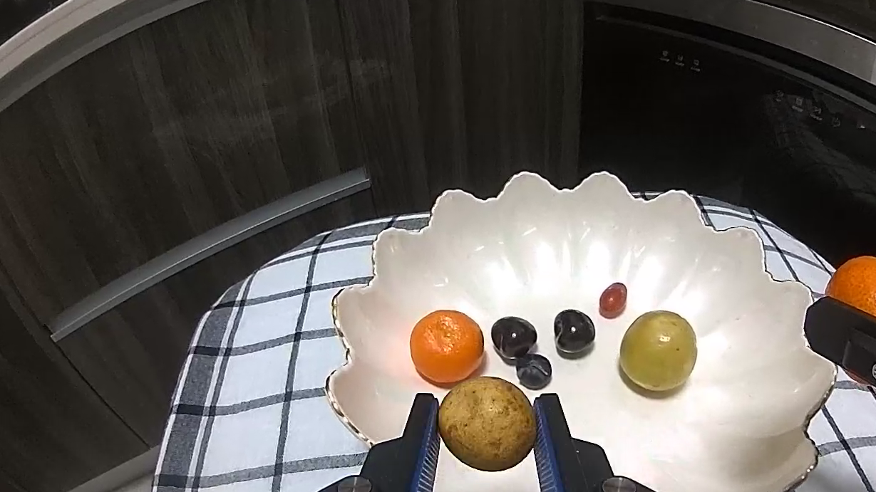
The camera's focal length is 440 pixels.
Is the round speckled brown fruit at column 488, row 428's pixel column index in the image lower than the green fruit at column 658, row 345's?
yes
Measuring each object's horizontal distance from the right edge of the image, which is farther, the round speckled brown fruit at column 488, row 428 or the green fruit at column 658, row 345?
the round speckled brown fruit
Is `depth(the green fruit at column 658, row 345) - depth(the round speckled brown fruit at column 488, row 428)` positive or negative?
positive
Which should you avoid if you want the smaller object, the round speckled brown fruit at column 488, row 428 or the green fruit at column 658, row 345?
the green fruit
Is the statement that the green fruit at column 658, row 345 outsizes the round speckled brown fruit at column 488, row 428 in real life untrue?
no
